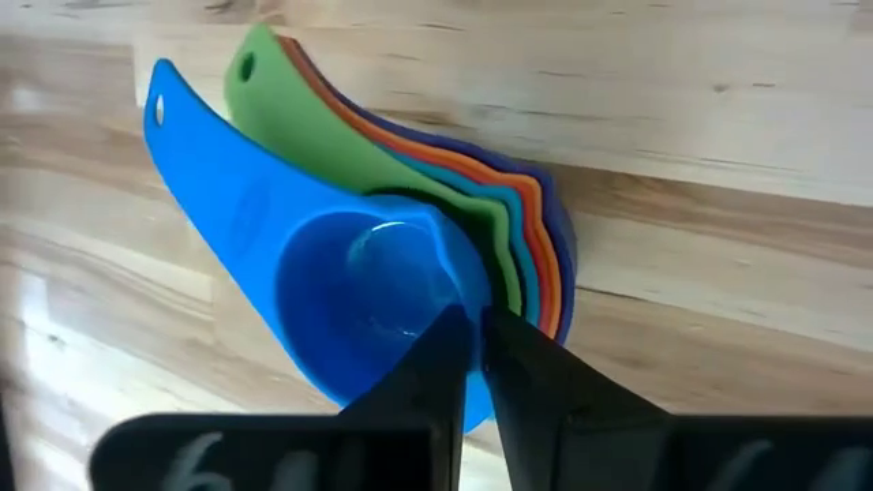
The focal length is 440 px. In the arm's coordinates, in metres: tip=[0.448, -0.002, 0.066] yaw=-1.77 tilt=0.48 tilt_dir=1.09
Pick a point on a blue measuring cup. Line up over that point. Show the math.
Blue measuring cup: at (349, 265)
Spot straight below the gripper: (550, 259)
Offset right in the image ≈ -0.043 m
Offset up in the image ≈ 0.010 m
Image right, in the arm's axes = (cos(yaw), sin(yaw)) = (cos(-1.77), sin(-1.77)) = (-0.198, -0.980)
Image up, in the arm's axes = (-sin(yaw), cos(yaw)) = (0.980, -0.198)
Move = offset right × image right + offset up × image up = -0.043 × (-0.198, -0.980) + 0.010 × (0.980, -0.198) = (0.018, 0.040) m
New position = tip + move = (0.448, -0.002) + (0.018, 0.040) = (0.466, 0.038) m
Distance to move = √(0.018² + 0.040²) = 0.044 m
Lined up already (within 0.02 m)? 0.044 ≥ 0.02, so no
